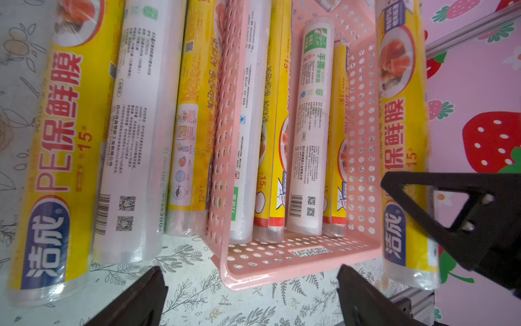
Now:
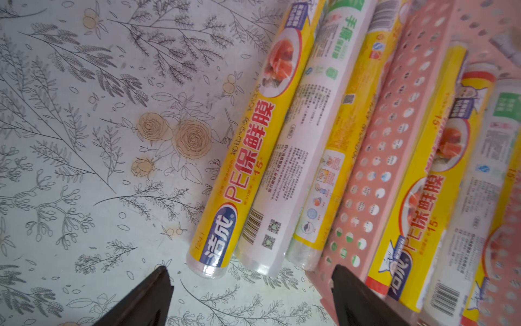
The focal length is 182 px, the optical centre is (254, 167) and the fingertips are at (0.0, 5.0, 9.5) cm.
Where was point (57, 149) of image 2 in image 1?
out of view
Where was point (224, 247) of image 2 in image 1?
[61, 254]
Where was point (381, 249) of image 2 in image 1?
[273, 189]
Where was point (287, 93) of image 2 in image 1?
[99, 41]
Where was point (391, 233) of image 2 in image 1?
[277, 172]
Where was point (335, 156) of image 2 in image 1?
[189, 108]
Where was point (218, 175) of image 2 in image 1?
[27, 167]
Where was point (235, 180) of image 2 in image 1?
[48, 164]
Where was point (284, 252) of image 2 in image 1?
[158, 227]
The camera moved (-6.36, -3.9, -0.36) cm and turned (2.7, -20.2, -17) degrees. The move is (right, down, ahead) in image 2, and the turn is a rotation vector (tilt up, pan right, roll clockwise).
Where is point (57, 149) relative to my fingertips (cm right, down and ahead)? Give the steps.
In image 1: out of view, so can't triangulate
Estimated depth ~ 16.6 cm
Right of the camera = (x - centre x) * depth / focal length = (57 - 254) * 16.6 / 182 = -18.0 cm
Down from the camera = (y - centre y) * depth / focal length = (149 - 167) * 16.6 / 182 = -1.6 cm
From the fingertips = (right, down, depth) - fingertips = (-18.0, -1.6, 16.6) - (0.0, 5.0, 9.5) = (-18.0, -6.6, 7.1) cm
Between the fingers? no
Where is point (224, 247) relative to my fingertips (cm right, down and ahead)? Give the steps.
In image 1: (61, 254)
Lens distortion: small
With the camera's turn undone = (61, 254) rotated by (-2.7, 20.2, 17) degrees = (149, 203)
Parallax in x = 149 - 224 = -75 px
Pixels from centre = 149 - 254 = -105 px
Depth = (focal length * move right - pixels from centre * move ahead) / parallax = (182 * (-6.36) - (-105) * (-0.36)) / (-75) = (-1157.52 - 37.8) / (-75) = -1195.32 / (-75) = 15.9 cm
Right of the camera ~ -2.6 cm
Down from the camera ~ 6.5 cm
From the fingertips = (right, down, depth) - fingertips = (-2.6, 6.5, 15.9) - (0.0, 5.0, 9.5) = (-2.6, 1.5, 6.4) cm
Between the fingers? no
